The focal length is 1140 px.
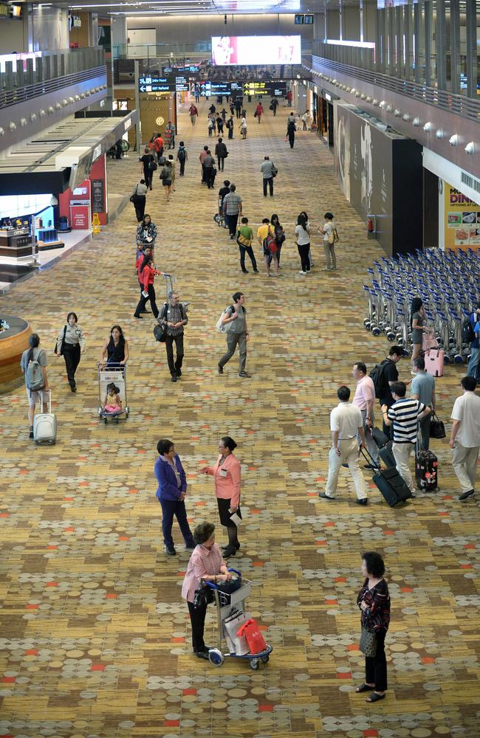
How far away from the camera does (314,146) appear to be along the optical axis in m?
53.7

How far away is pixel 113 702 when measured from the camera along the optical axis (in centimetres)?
800

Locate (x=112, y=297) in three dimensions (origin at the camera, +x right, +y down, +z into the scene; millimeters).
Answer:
(-2505, -1416, 22484)

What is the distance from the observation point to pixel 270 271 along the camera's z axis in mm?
25031

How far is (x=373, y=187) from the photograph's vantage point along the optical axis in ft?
94.4

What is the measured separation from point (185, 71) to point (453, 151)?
120ft

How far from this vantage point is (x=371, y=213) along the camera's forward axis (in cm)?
2945

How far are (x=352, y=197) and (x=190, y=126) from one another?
105 feet

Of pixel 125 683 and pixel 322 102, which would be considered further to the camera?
pixel 322 102

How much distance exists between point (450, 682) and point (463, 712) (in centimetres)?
41

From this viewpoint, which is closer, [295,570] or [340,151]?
[295,570]

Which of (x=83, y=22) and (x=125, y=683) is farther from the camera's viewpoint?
(x=83, y=22)

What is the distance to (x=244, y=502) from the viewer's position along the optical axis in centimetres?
1181

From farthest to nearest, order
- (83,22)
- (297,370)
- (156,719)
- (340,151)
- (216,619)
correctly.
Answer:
(83,22) > (340,151) > (297,370) > (216,619) > (156,719)

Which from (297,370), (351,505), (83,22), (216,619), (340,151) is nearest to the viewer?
(216,619)

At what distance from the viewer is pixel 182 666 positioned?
850 centimetres

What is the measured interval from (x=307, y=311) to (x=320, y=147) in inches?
1311

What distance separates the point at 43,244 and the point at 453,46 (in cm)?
1149

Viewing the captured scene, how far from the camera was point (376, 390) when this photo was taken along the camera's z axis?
13.0 metres

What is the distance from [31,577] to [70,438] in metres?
4.07

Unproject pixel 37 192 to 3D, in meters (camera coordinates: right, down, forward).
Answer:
(-4.08, -3.54, 22.98)

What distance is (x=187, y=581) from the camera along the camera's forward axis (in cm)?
842

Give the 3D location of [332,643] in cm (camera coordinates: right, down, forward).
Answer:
(71, 211, 878)
